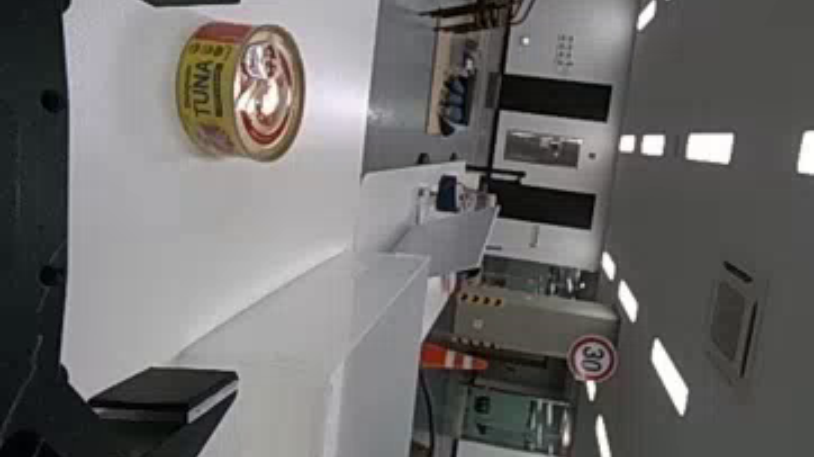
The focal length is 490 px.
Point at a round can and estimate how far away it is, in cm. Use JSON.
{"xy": [239, 84], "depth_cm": 24.5}
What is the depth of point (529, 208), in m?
10.270
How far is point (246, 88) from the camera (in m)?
0.251
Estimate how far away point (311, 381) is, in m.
0.267
